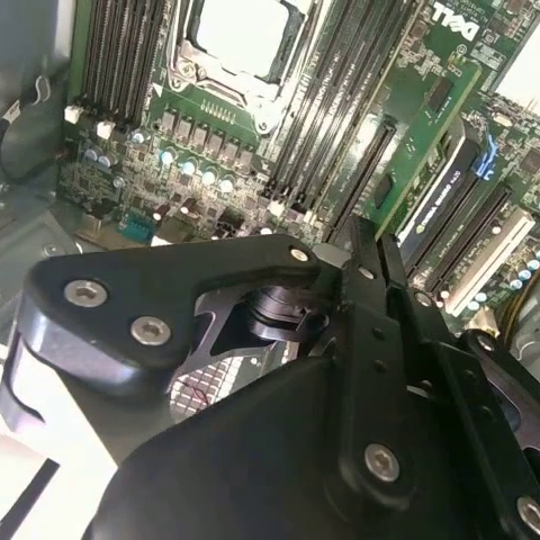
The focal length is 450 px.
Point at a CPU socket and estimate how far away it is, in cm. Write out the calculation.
Position in the image: (241, 50)
Edges: (169, 66), (303, 66)
Span in the image = 303 - 169 = 134 px
True span ≈ 7.8 cm
Depth = focal length · true span / span in the image = 450 · 7.8 / 134 = 26.2 cm
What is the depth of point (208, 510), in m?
0.06
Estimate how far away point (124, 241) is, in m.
0.31
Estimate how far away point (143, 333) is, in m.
0.07
